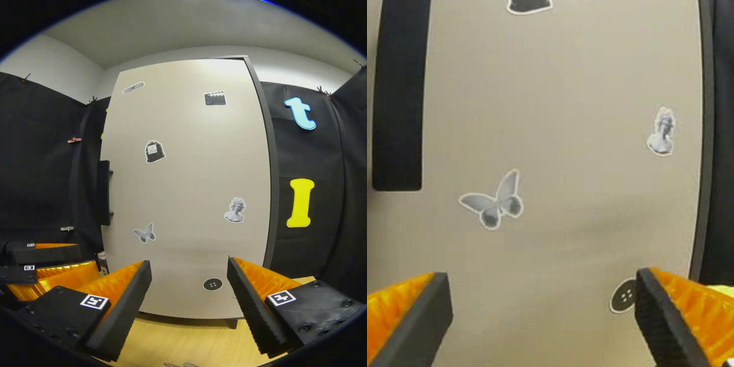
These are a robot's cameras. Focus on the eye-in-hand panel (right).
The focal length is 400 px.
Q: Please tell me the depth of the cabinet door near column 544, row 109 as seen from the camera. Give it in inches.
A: About 13.3 in from the camera.
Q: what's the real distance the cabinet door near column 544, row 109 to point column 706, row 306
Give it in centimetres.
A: 25.5 cm
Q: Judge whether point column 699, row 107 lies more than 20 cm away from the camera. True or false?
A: true
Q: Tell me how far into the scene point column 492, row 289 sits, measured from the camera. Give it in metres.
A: Roughly 0.351 m from the viewpoint.
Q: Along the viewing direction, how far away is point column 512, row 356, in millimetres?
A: Its depth is about 372 mm.
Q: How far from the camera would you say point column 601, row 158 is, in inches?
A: 14.5 in or so.
